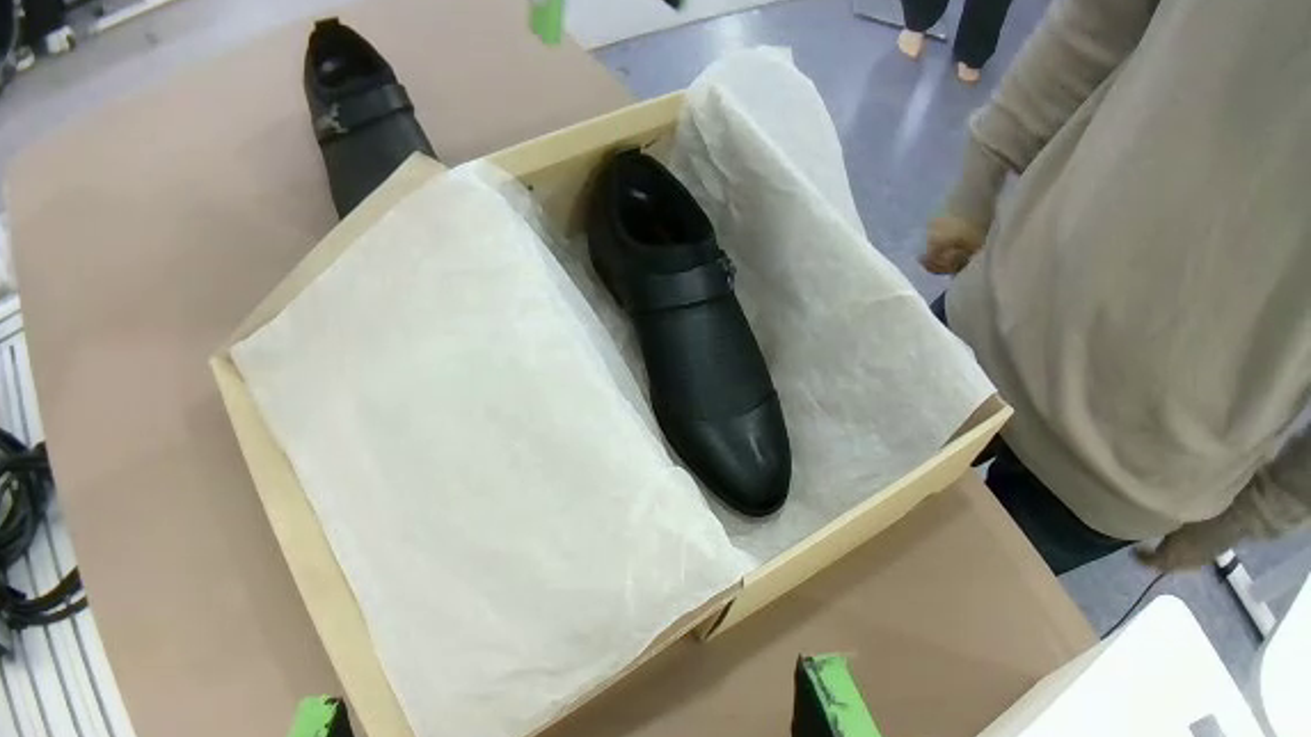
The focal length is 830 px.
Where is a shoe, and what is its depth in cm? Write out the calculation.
Location: (662, 264)
Opposite edges: (643, 354), (742, 313)
Size in the image = √((742 − 643)² + (354 − 313)²) = 107 px
Actual size ≈ 6.8 cm
Distance from the camera = focal length × actual size / size in the image = 830 × 6.8 / 107 = 52.7 cm
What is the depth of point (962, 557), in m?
0.522
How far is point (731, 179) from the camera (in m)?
0.541
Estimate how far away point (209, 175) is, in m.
0.727
